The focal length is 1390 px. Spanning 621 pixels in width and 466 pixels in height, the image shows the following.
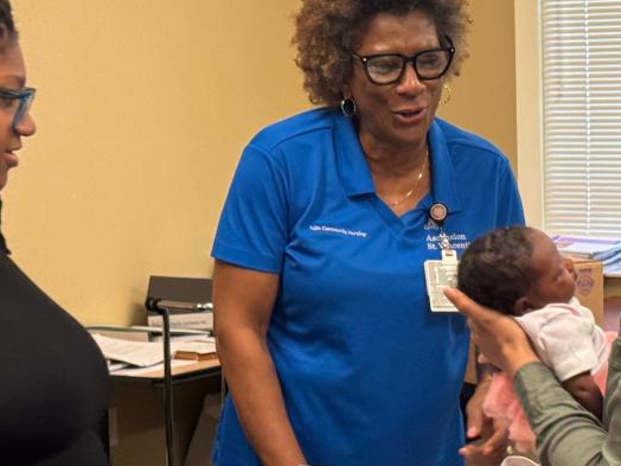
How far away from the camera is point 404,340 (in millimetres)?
2281

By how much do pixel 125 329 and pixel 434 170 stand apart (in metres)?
2.22

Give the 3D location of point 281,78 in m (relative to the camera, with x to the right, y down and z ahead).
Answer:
(-0.11, -0.58, 5.26)

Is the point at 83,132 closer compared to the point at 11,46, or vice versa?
the point at 11,46

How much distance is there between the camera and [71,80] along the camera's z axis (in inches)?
170

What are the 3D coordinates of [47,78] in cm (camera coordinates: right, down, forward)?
(-79, -46, 423)

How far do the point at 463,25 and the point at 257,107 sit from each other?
2738 mm

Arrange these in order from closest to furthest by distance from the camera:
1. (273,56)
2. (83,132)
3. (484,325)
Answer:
1. (484,325)
2. (83,132)
3. (273,56)

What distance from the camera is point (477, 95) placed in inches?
197

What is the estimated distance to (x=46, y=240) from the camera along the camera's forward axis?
13.9 ft

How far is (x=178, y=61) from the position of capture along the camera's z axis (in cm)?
476

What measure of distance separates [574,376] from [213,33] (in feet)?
11.6

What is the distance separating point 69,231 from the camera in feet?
14.2

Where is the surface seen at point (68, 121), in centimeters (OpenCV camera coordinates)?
(-74, -34, 431)

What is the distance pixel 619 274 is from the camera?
459cm

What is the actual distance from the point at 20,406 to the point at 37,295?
0.59 ft

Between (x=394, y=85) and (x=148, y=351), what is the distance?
1.92m

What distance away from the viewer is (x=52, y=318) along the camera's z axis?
1.72 metres

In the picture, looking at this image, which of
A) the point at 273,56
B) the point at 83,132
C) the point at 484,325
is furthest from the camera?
the point at 273,56

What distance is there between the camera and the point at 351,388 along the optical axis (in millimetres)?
2271

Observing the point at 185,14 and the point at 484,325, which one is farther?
the point at 185,14

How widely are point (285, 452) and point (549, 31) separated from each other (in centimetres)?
325
